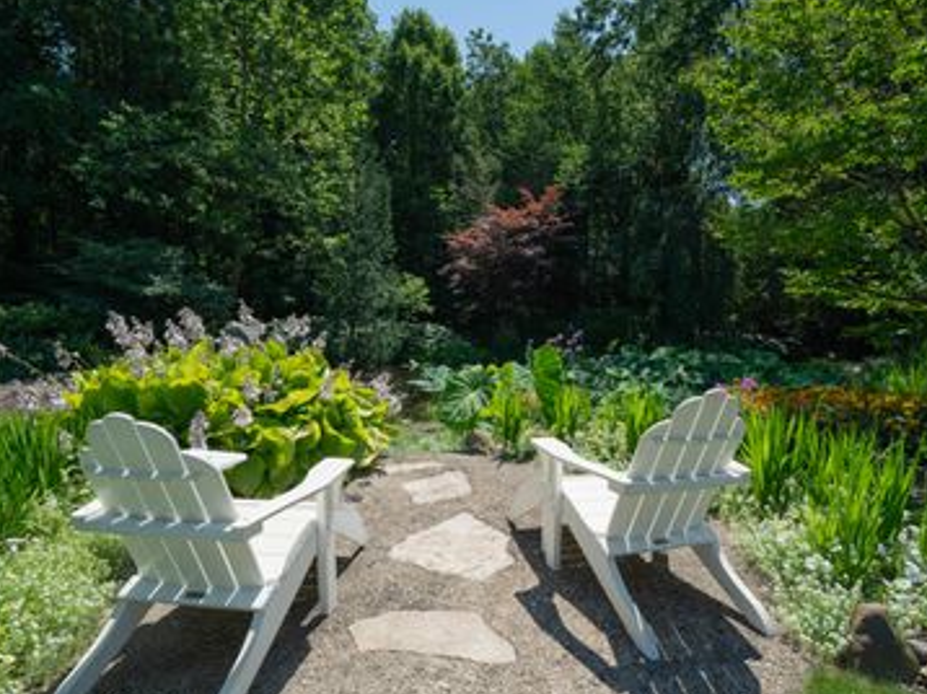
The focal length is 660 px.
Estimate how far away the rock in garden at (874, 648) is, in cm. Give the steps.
Edge pixels: (878, 603), (878, 679)
Physical span ≈ 26.4 cm
Span in pixels = 679 - 603 = 76 px
Distance = focal length · physical span / span in pixels = 660 · 26.4 / 76 = 229.3 cm
